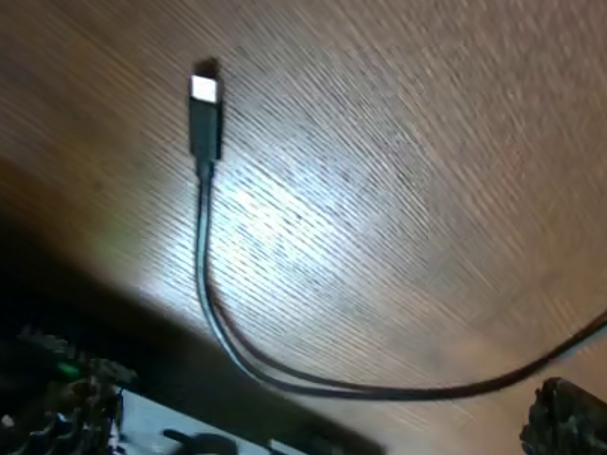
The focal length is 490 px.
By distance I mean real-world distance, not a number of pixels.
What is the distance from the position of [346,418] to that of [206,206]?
0.513 ft

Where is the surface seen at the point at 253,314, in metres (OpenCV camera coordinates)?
(-0.021, 0.037, 0.207)

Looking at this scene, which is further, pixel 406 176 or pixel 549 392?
pixel 406 176

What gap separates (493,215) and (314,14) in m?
0.104

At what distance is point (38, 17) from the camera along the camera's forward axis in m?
0.130

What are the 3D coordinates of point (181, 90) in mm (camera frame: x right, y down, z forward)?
(-36, -41, 146)

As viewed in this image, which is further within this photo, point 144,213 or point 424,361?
point 424,361

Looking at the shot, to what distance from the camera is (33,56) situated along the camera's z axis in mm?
136

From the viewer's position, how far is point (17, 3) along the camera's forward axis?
128mm

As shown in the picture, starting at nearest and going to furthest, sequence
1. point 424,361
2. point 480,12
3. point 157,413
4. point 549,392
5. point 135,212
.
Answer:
1. point 549,392
2. point 480,12
3. point 135,212
4. point 157,413
5. point 424,361

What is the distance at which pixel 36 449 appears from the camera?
0.073 meters

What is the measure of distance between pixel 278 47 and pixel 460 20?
54 mm

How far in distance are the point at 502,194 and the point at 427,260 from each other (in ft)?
0.131

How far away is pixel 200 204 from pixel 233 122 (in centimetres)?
3.3

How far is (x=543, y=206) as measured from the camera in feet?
0.613

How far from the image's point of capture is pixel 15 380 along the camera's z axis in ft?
0.542

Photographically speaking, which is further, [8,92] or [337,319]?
[337,319]

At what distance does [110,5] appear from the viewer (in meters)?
0.130

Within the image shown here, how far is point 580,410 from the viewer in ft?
0.252

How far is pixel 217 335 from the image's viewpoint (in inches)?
8.27

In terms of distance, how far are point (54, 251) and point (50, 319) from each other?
0.090ft

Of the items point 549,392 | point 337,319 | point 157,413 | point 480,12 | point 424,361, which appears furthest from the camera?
point 424,361

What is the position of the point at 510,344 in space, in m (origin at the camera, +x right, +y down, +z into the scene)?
(0.104, 0.059, 0.240)
